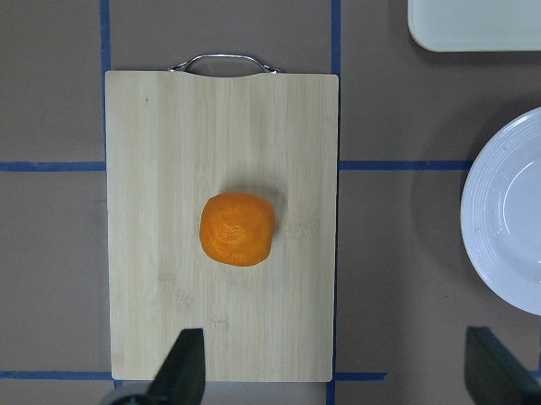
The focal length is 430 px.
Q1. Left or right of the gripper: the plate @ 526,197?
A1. Right

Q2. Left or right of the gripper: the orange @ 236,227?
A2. Left

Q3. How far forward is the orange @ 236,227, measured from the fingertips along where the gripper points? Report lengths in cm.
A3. 22.7 centimeters

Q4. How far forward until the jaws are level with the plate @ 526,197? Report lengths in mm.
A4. 304 millimeters

